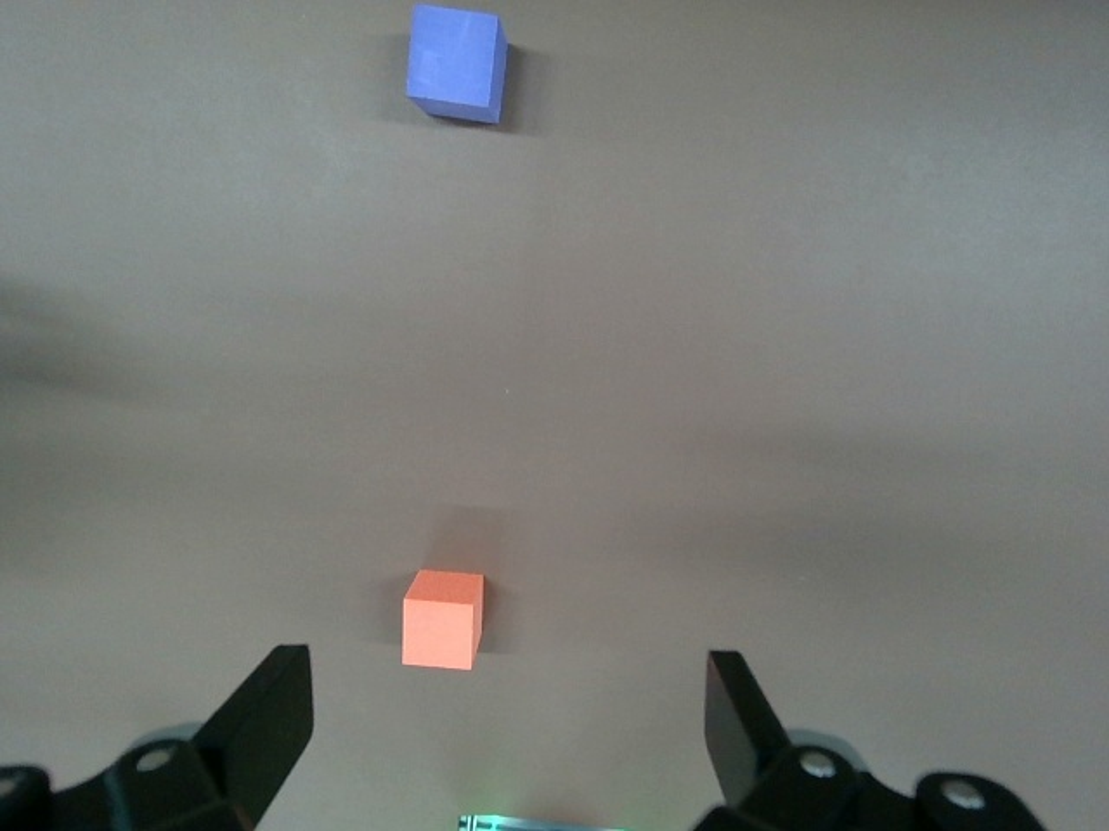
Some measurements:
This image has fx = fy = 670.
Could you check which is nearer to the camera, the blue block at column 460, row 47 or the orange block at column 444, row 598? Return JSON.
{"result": "blue block"}
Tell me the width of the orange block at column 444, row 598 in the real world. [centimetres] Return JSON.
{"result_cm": 6.5}
